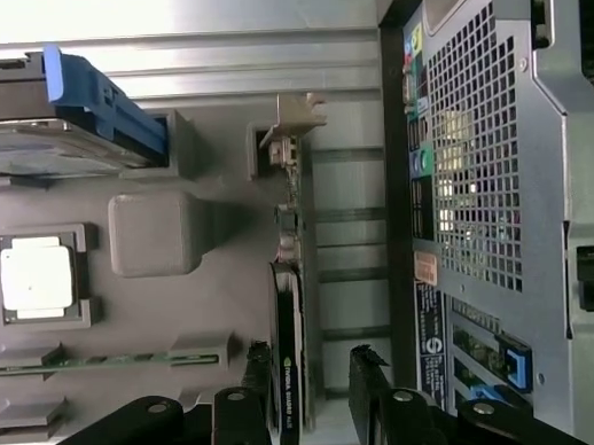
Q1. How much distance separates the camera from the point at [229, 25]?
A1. That's 11.7 inches.

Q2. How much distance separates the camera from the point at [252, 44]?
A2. That's 11.7 inches.

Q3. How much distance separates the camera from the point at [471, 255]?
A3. That's 7.9 inches.

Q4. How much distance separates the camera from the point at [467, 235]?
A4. That's 8.1 inches.

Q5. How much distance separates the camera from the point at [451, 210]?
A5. That's 8.8 inches.

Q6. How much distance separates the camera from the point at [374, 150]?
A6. That's 11.9 inches.

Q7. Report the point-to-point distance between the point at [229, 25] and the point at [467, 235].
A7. My estimate is 8.0 inches.

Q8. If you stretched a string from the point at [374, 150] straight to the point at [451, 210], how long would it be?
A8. It's about 3.6 inches.

